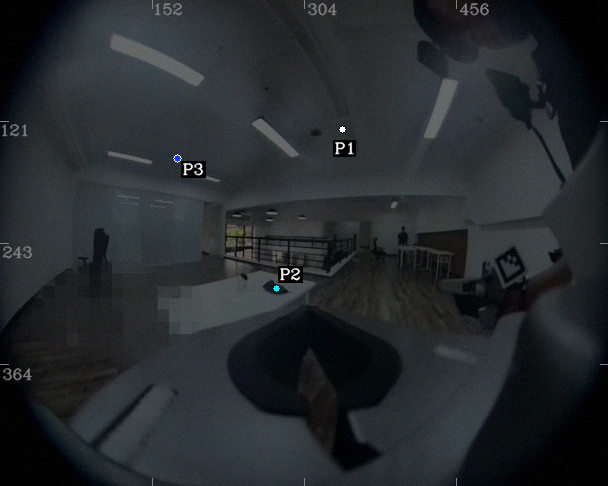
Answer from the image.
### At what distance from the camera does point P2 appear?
Roughly 0.84 m.

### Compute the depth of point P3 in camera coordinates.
Roughly 3.31 m.

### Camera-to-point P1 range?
Roughly 2.52 m.

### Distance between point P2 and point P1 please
Roughly 3.23 m.

